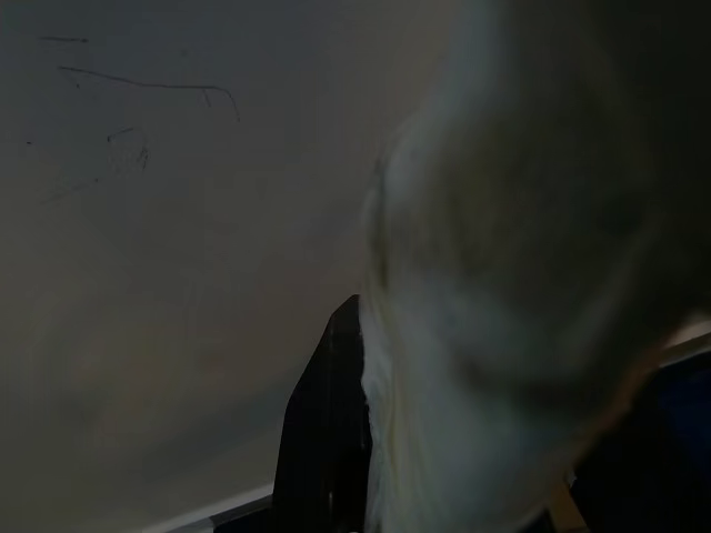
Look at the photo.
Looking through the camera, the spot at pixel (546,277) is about 10.0 cm away.
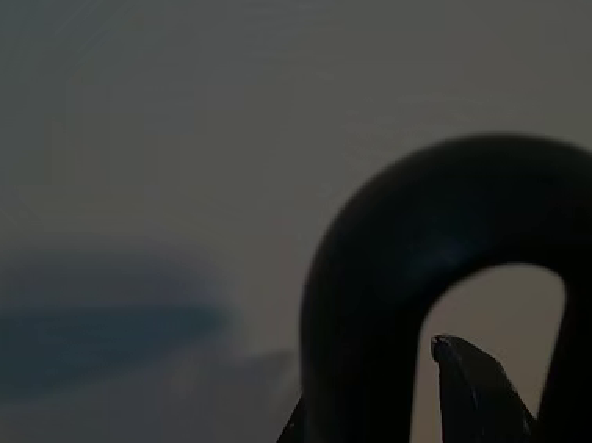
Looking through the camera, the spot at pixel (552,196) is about 10.8 cm away.
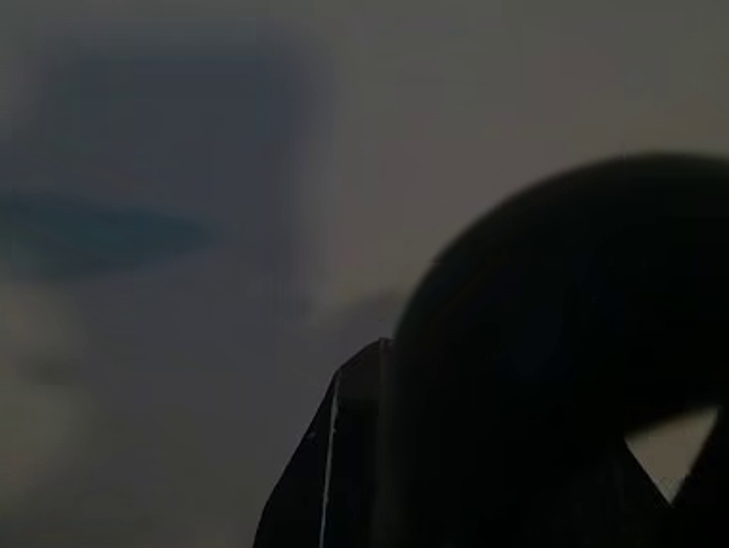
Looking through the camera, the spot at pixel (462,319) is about 11.9 cm away.
